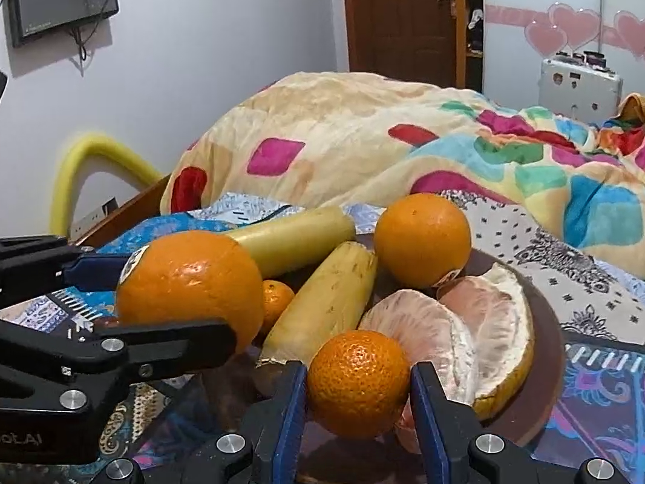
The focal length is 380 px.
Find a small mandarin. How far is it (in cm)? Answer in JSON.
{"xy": [357, 384], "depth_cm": 10.8}
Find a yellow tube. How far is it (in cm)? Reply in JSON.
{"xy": [82, 166], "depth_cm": 98.9}
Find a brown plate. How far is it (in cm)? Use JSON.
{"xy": [545, 342], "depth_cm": 17.5}
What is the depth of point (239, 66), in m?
1.617
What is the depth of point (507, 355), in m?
0.158
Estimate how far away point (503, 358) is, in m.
0.157
